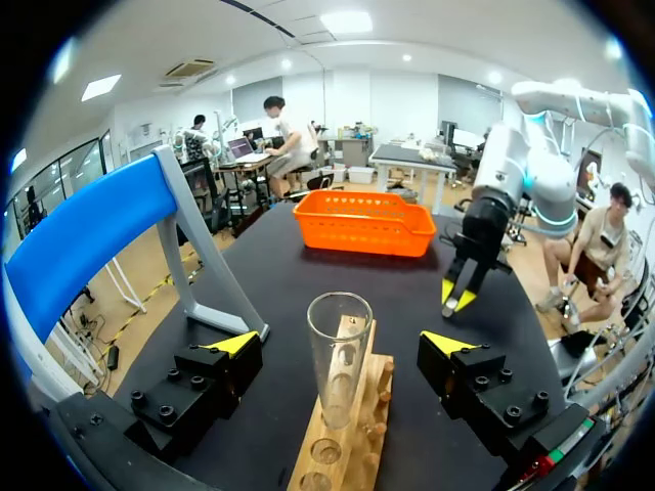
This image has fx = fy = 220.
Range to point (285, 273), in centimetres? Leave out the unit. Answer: 40.9
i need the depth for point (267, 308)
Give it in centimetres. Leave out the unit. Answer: 33.5
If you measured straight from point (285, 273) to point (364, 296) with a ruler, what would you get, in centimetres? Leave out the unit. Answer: 15.9
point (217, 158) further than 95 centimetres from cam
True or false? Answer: true
